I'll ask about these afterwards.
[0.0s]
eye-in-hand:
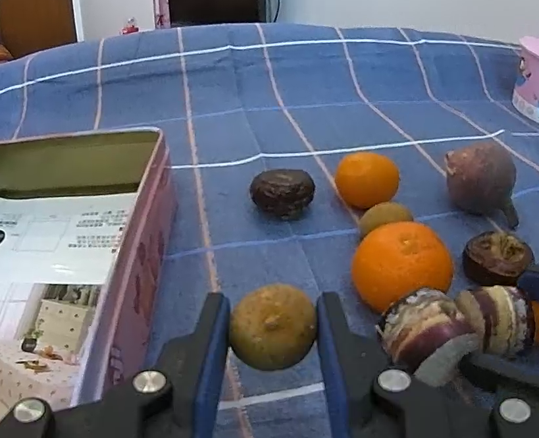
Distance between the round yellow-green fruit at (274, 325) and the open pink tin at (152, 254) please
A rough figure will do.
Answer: 9 cm
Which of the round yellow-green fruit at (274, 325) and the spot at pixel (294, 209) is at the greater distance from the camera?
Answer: the spot at pixel (294, 209)
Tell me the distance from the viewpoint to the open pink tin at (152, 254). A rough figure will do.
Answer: 18 cm
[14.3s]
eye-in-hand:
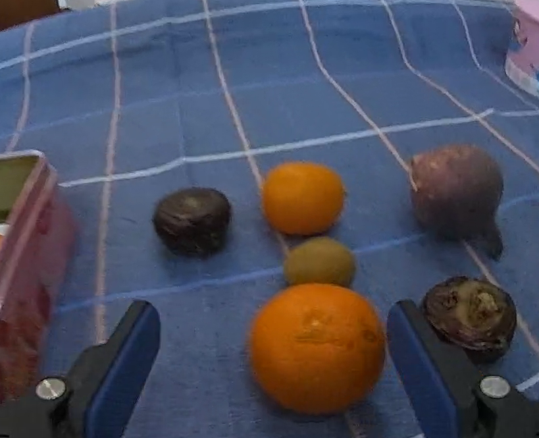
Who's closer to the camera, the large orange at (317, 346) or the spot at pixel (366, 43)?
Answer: the large orange at (317, 346)
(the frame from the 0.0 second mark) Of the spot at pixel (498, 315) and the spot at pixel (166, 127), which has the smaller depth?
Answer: the spot at pixel (498, 315)
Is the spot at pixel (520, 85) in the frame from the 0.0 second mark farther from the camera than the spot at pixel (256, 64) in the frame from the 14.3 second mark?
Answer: yes
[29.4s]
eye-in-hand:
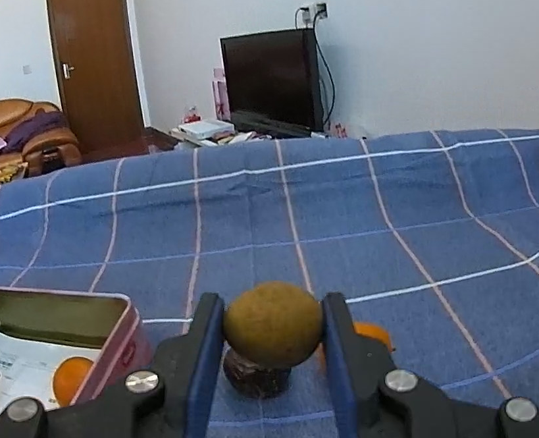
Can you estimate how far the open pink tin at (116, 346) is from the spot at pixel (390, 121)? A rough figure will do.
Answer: 145 cm
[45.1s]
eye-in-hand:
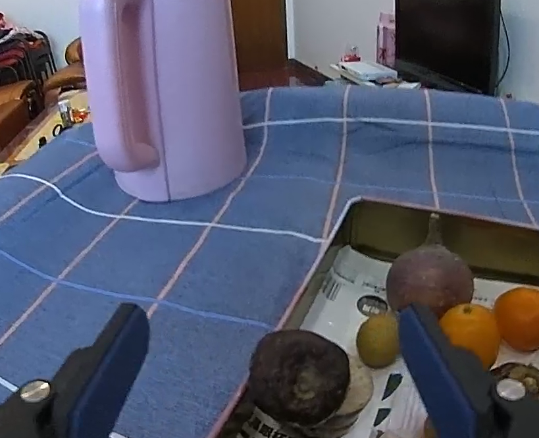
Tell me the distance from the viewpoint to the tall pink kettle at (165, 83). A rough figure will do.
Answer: 30 cm
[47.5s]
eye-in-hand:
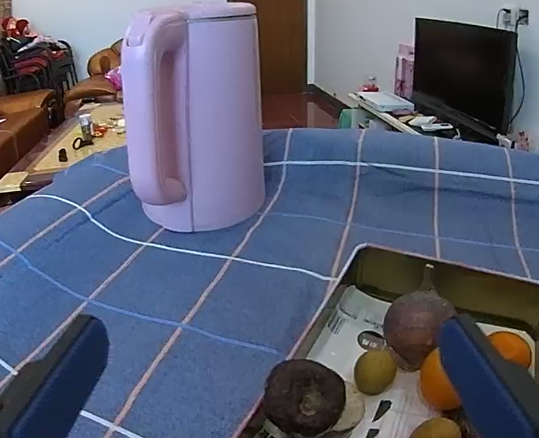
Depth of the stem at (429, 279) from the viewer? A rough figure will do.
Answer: 27 cm
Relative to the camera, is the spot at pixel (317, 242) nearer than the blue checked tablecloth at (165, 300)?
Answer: no
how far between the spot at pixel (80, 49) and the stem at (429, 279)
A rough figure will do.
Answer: 432 cm
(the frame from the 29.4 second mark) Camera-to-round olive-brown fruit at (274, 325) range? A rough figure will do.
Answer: 11 cm
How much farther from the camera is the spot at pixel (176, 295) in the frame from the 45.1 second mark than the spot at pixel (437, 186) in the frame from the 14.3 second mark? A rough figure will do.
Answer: 7 cm
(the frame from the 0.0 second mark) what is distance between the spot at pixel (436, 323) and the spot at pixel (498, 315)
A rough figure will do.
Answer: 3 cm
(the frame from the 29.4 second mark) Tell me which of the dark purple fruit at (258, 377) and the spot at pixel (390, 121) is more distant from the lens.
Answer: the spot at pixel (390, 121)
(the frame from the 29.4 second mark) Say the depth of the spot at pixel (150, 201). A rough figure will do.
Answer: 40 cm
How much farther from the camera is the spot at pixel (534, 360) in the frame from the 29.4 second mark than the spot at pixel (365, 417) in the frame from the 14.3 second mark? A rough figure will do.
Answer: 6 cm
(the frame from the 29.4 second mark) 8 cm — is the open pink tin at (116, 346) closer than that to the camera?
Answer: no
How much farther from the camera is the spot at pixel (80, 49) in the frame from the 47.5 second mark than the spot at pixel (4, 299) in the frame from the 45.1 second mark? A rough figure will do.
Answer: 336 cm
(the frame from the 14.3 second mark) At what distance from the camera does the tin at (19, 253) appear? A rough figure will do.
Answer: 14 cm
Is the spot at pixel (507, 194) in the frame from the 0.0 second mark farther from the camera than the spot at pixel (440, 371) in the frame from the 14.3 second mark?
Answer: yes
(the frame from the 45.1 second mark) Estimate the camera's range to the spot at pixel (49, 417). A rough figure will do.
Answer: 6 cm
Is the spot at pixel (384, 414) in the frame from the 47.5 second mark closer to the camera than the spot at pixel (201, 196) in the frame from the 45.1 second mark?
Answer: yes
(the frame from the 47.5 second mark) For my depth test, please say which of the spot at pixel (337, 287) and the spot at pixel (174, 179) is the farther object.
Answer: the spot at pixel (174, 179)
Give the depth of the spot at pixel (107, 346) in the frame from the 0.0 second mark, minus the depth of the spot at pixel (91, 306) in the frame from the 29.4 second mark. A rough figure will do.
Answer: -11 cm
